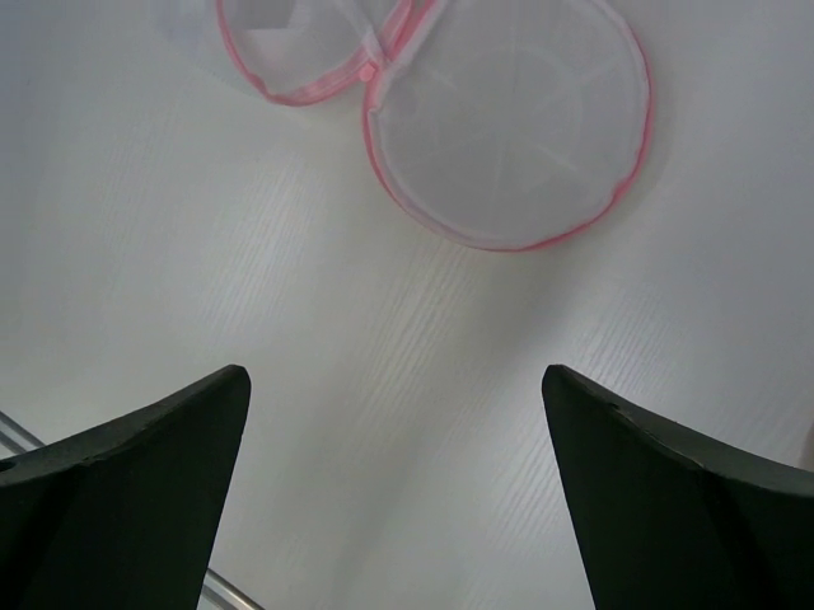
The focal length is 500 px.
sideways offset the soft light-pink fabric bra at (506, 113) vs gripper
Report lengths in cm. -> Should be 6.4 cm right.
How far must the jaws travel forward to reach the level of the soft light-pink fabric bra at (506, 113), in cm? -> Approx. 19.9 cm.
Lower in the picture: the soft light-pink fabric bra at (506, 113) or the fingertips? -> The fingertips are lower in the picture.
